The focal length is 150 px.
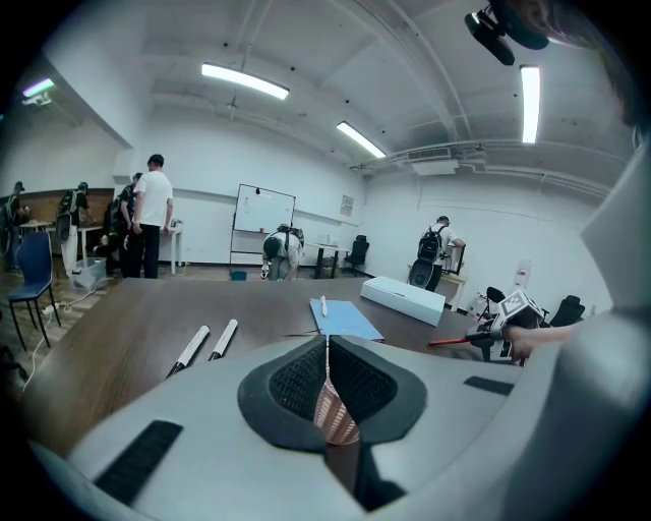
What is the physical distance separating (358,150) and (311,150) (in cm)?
114.8

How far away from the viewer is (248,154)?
2513 millimetres

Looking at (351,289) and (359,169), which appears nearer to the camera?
(351,289)

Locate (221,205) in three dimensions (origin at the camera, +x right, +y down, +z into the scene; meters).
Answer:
(-2.008, -1.054, 2.512)

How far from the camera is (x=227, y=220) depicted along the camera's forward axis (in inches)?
104.02

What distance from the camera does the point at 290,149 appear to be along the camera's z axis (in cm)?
295.8

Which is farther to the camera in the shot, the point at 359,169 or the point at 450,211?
the point at 359,169

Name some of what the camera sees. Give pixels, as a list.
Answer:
- pen holder (335, 411)

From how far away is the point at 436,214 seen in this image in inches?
114.77

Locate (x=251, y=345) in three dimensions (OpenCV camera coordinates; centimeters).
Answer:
(-14.3, 16.5, 25.6)

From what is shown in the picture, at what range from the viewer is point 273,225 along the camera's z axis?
9.940 feet

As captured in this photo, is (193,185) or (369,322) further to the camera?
(193,185)

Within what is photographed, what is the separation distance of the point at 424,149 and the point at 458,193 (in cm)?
121.4

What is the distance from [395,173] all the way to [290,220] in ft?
10.200

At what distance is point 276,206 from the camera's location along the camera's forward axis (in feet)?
9.775

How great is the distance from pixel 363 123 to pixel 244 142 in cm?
238.9

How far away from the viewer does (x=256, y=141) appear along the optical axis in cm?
252.2

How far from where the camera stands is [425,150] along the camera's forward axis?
7.296ft
